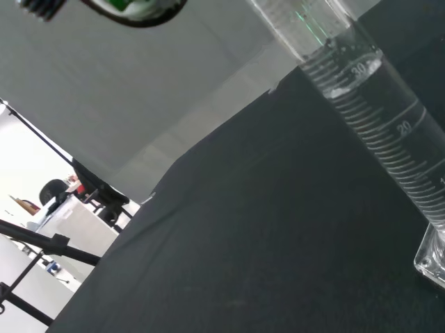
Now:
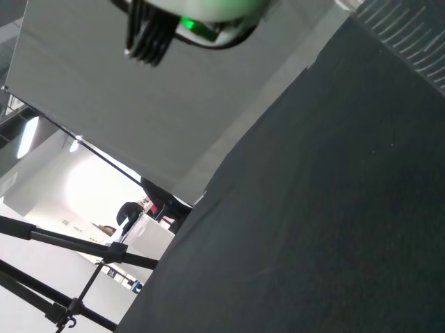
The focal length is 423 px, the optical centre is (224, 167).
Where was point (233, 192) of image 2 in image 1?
[190, 206]
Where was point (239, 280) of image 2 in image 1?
[204, 306]
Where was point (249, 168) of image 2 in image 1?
[206, 185]
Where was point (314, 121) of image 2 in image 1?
[278, 158]
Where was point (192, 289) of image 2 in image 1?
[147, 301]
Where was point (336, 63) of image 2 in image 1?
[300, 102]
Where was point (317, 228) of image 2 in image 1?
[285, 275]
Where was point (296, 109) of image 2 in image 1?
[257, 136]
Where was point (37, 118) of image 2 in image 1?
out of view
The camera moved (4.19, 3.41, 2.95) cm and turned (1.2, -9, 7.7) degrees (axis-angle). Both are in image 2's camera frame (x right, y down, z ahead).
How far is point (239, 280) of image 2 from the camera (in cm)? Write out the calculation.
In image 1: (204, 306)
Lens distortion: small
With the camera's turn undone = (204, 306) rotated by (-1.2, 9, -7.7) degrees = (290, 314)
Shift in x = 290 - 239 = 51 px
Pixels from centre = 290 - 224 = 66 px
Depth = (focal length · move right - pixels from centre · move ahead) / shift = (423 · 4.19 - 66 · 2.95) / 51 = (1772.37 - 194.7) / 51 = 1577.67 / 51 = 30.9 cm
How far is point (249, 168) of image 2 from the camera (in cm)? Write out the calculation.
In image 1: (206, 185)
Lens distortion: small
With the camera's turn undone = (206, 185) rotated by (-1.2, 9, -7.7) degrees = (276, 192)
Shift in x = 276 - 249 = 27 px
Pixels from centre = 276 - 224 = 52 px
Depth = (focal length · move right - pixels from centre · move ahead) / shift = (423 · 4.19 - 52 · 2.95) / 27 = (1772.37 - 153.4) / 27 = 1618.97 / 27 = 60.0 cm
